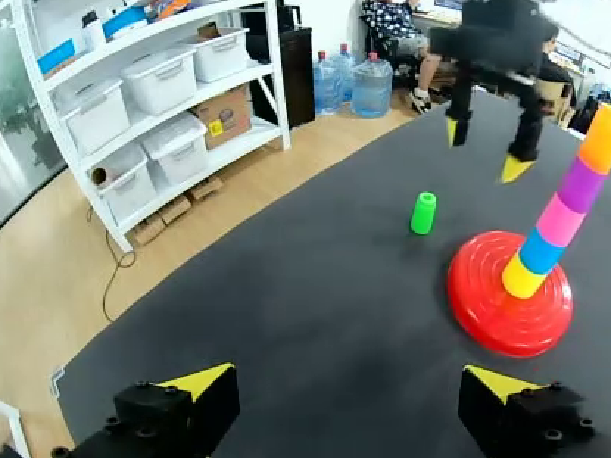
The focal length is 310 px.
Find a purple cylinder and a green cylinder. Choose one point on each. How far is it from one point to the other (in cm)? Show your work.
Purple cylinder: pixel (579, 187), depth ≈ 20.6 cm
Green cylinder: pixel (426, 206), depth ≈ 37.9 cm
Gap across the image ≈ 9.9 cm
Depth gap = 37.9 - 20.6 = 17.3 cm
Distance = √(gap across the image² + depth gap²) = √(9.9² + 17.3²) = 19.9 cm
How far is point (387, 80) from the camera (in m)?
1.869
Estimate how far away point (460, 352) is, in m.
0.309
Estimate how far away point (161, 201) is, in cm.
130.5
